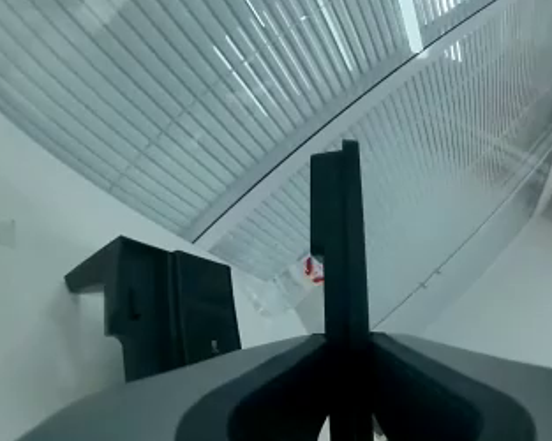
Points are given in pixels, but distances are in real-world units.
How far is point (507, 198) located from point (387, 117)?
1128mm

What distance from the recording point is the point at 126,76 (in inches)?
11.84

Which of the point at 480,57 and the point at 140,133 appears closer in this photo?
the point at 140,133

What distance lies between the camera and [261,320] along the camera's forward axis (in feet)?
1.494

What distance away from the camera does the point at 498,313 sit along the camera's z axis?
1628mm

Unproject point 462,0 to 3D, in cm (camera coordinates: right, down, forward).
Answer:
(35.5, -45.5, 35.1)

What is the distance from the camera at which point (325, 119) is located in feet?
1.447

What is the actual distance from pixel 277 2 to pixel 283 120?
17.8 cm

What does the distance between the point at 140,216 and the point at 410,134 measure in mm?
557

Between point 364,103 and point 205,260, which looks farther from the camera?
point 364,103

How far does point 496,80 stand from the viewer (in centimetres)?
52.5

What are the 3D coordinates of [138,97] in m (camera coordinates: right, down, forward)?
(-0.185, -0.155, 0.323)

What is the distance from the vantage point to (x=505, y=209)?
1.137m

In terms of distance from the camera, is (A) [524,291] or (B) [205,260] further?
(A) [524,291]

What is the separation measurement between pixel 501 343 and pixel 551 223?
1.248m

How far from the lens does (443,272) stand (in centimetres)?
118.9

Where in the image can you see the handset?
[339, 235]

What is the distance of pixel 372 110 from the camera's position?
1.515ft
